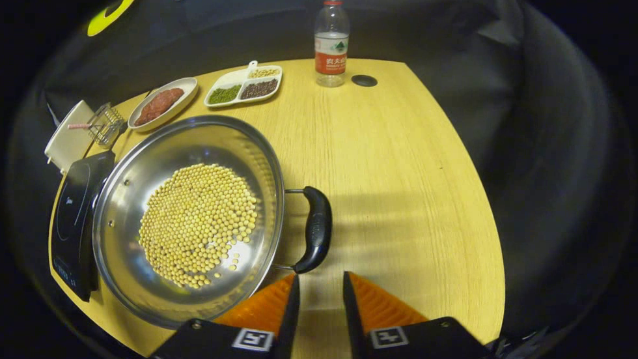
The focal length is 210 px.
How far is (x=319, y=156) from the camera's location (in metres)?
0.277

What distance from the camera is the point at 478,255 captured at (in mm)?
185

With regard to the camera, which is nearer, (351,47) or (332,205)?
(332,205)

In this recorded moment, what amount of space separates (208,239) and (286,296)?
0.146 meters

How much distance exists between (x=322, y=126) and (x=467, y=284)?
1.041 ft

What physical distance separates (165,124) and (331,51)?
0.382 meters

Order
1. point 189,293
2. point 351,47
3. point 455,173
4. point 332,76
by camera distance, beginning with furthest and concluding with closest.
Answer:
1. point 351,47
2. point 332,76
3. point 455,173
4. point 189,293

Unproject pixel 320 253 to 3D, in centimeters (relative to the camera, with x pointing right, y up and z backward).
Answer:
(0.1, -6.3, -14.8)

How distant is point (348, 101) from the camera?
35.2cm

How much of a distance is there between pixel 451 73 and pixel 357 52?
0.278 metres

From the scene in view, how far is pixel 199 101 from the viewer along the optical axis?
392 millimetres

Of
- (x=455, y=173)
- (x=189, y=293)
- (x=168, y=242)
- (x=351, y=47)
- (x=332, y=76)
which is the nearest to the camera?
(x=189, y=293)

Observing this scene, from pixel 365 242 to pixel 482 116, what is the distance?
593mm

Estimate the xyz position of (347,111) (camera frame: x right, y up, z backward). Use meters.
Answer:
(0.048, 0.130, -0.334)

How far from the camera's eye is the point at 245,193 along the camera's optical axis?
23.8cm

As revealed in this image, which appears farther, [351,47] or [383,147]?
[351,47]

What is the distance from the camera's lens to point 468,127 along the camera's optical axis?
0.516 metres

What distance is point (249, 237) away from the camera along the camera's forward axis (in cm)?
20.9

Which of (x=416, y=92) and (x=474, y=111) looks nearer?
(x=416, y=92)

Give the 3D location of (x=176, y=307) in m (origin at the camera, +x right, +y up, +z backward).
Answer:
(-0.147, -0.146, -0.136)

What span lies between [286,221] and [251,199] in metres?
0.051

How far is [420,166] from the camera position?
10.39 inches

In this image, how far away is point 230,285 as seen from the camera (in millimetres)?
175
